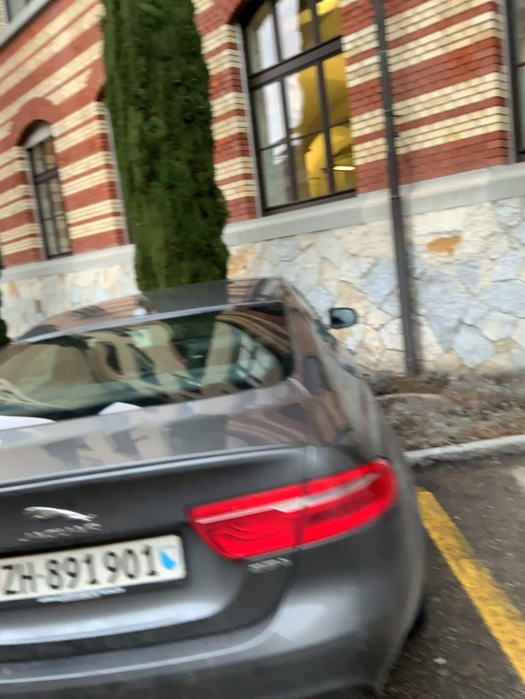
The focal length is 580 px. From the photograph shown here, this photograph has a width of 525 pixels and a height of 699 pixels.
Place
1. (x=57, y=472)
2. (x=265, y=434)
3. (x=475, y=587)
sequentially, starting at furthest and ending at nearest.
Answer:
1. (x=475, y=587)
2. (x=265, y=434)
3. (x=57, y=472)

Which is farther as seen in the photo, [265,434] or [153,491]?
[265,434]

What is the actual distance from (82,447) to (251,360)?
30.2 inches

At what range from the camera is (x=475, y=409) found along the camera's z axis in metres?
4.12

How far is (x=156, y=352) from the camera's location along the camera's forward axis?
2078 mm

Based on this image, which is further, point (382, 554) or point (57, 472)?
point (382, 554)

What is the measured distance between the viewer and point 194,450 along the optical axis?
54.0 inches

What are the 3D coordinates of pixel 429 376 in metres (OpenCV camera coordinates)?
(1.36, 0.28, 4.71)

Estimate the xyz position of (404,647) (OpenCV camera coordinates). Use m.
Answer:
(0.52, 1.10, 2.10)

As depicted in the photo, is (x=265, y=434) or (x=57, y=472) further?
(x=265, y=434)

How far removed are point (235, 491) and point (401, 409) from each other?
9.99 feet

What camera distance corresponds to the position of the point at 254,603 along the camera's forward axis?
1.36 m

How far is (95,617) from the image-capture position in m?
1.38

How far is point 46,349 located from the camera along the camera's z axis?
220cm

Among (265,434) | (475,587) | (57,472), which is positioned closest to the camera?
(57,472)

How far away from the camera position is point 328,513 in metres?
1.38

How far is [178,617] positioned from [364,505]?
0.51m

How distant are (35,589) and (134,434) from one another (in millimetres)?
437

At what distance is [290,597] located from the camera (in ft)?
4.46

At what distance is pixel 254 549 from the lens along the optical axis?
135cm

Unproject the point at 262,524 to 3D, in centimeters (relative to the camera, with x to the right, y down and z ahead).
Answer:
(0, 43, 137)

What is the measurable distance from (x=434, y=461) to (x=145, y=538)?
2.69 metres

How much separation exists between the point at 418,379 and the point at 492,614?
8.56 feet
